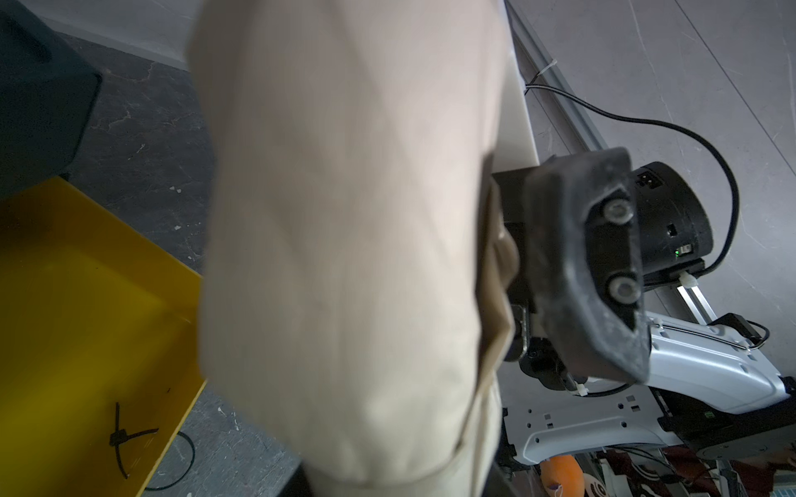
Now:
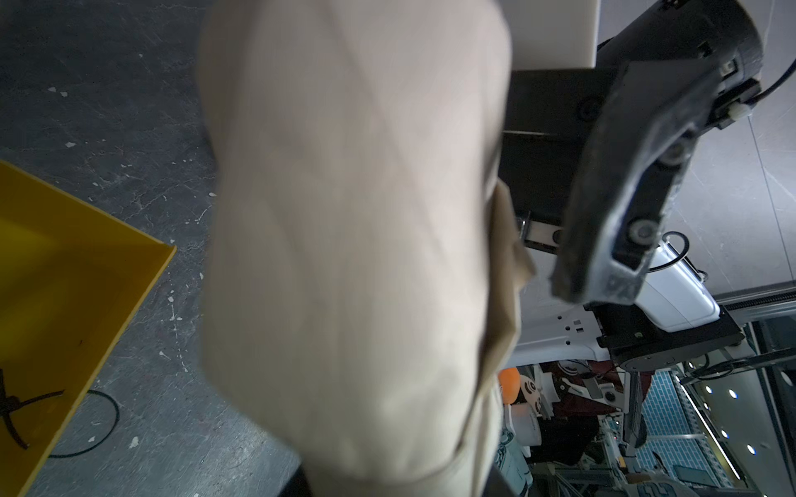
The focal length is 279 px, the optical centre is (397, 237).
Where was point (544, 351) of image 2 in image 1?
[598, 434]
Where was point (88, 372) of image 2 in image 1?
[179, 415]
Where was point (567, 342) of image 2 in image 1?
[623, 424]
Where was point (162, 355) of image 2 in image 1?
[220, 411]
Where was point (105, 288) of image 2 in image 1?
[191, 344]
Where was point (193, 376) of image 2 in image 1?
[243, 435]
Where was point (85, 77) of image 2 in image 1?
[193, 177]
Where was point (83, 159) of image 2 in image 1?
[184, 238]
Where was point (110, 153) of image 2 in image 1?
[202, 233]
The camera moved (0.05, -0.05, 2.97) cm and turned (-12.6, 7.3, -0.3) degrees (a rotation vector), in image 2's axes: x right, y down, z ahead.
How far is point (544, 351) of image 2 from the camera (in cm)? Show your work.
In image 1: (598, 434)
Lens distortion: small, but non-square pixels can throw off triangulation
Depth ≈ 39.1 cm
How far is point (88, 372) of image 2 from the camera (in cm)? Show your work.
In image 1: (179, 415)
Lens distortion: small, but non-square pixels can throw off triangulation
Depth ≈ 13.9 cm
